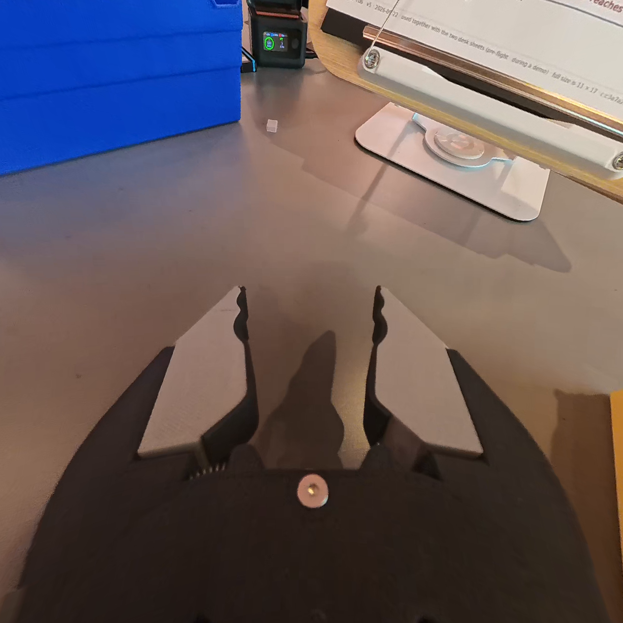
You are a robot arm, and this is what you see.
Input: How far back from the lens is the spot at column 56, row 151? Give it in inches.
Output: 8.9 inches
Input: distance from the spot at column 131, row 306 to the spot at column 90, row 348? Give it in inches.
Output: 1.3 inches
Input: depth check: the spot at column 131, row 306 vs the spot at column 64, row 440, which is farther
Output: the spot at column 131, row 306
